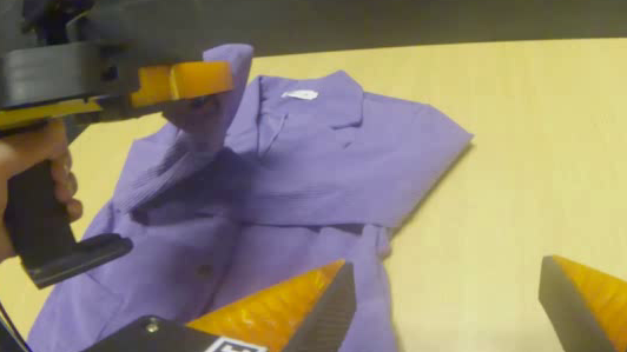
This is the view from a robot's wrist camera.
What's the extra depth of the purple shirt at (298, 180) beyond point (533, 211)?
11.0 centimetres.

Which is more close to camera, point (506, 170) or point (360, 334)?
Point (360, 334).

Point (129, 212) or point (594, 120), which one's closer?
Point (594, 120).

